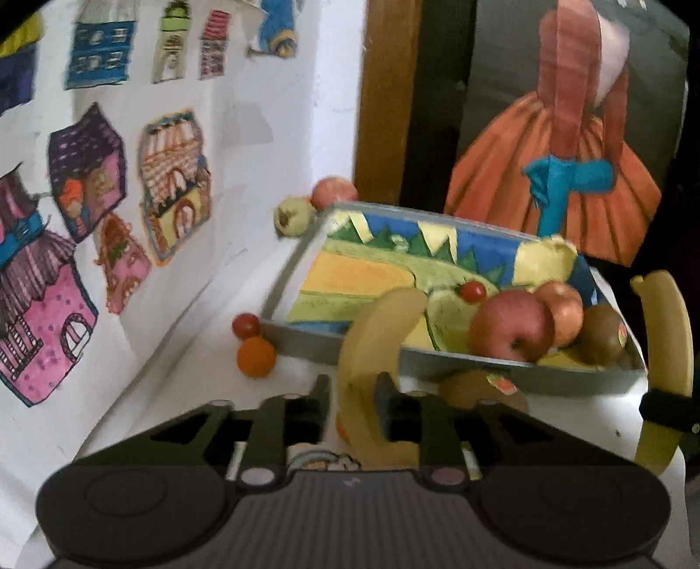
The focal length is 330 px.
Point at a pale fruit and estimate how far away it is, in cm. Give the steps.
Pixel: (294, 215)
Endpoints: (279, 232), (307, 201)
Span in the image = √((307 − 279)² + (232 − 201)²) = 42 px
Physical span ≈ 5.4 cm
Distance = focal length × physical span / span in the image = 330 × 5.4 / 42 = 42.4 cm
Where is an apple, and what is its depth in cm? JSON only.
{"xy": [334, 192], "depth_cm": 43.7}
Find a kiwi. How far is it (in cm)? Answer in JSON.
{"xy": [481, 389], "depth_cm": 19.5}
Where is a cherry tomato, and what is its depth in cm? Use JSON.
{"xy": [473, 290], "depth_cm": 32.2}
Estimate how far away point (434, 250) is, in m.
0.415
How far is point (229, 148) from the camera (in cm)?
25.9
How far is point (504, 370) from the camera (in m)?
0.221
